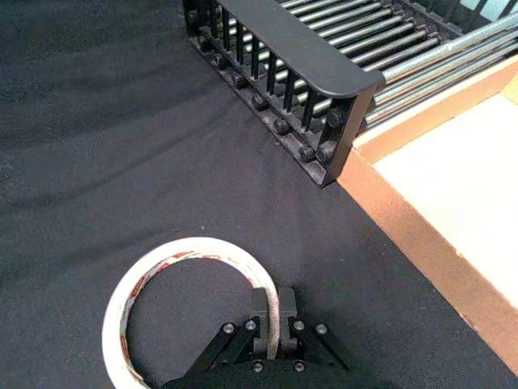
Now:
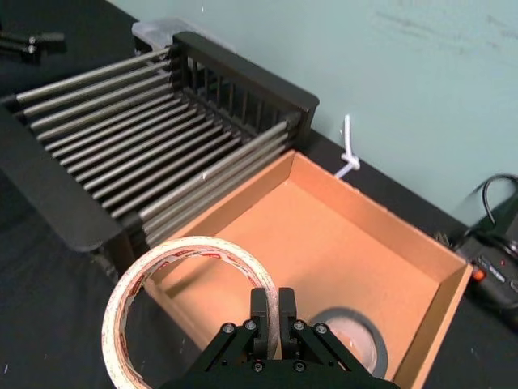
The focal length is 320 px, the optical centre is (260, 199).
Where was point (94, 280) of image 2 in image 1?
[281, 162]
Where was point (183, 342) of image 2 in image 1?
[386, 244]
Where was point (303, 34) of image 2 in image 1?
out of view
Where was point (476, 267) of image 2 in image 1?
out of view
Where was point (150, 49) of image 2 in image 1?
out of view
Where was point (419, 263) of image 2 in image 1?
out of view
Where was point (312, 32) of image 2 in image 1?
out of view
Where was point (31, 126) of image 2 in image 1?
out of view
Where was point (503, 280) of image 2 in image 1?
out of view
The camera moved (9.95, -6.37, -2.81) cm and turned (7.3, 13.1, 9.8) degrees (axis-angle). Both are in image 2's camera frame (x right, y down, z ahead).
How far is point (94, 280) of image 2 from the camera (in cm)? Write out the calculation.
In image 1: (281, 162)
Lens distortion: small
Corrected for the turn = (281, 162) rotated by (-7.3, -13.1, -9.8) degrees = (205, 206)
Shift in x = 205 − 94 = 111 px
Pixels from centre = 205 − 260 = -55 px
Depth = (focal length × move right − pixels from centre × move ahead) ÷ shift = (320 × 9.95 − (-55) × (-2.81)) ÷ 111 = (3184 − 154.55) ÷ 111 = 3029.45 ÷ 111 = 27.3 cm
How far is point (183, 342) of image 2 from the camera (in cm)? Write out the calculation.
In image 1: (386, 244)
Lens distortion: small
Corrected for the turn = (386, 244) rotated by (-7.3, -13.1, -9.8) degrees = (318, 267)
Shift in x = 318 − 183 = 135 px
Pixels from centre = 318 − 260 = 58 px
Depth = (focal length × move right − pixels from centre × move ahead) ÷ shift = (320 × 9.95 − 58 × (-2.81)) ÷ 135 = (3184 − (-162.98)) ÷ 135 = 3346.98 ÷ 135 = 24.8 cm
